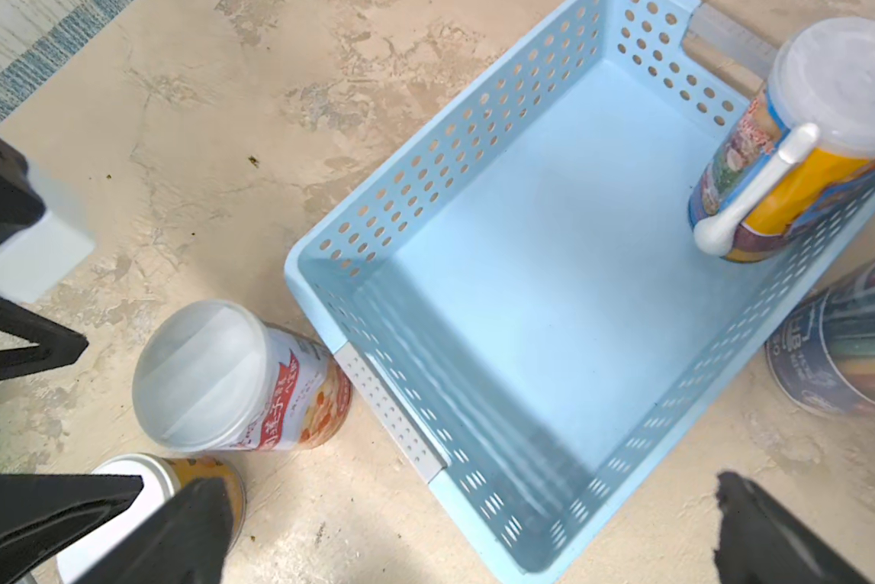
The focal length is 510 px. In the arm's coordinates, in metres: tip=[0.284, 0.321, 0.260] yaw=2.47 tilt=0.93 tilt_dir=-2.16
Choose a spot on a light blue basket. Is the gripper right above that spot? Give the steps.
Light blue basket: pixel (547, 330)
Where the gripper would land: (515, 503)
Error right in the image ≈ 0.025 m
Error up in the image ≈ 0.098 m
Image right, in the arm's axes = (cos(yaw), sin(yaw)) = (cos(2.47), sin(2.47)) = (-0.783, 0.622)
Image up, in the arm's axes = (-sin(yaw), cos(yaw)) = (-0.622, -0.783)
Move = error right × image right + error up × image up = 0.025 × (-0.783, 0.622) + 0.098 × (-0.622, -0.783) = (-0.081, -0.061) m
Target = tip + move = (0.284, 0.321) + (-0.081, -0.061) = (0.203, 0.260) m
Distance to move = √((-0.081)² + (-0.061)²) = 0.101 m
Lined up (within 0.02 m)? 0.101 ≥ 0.02, so no
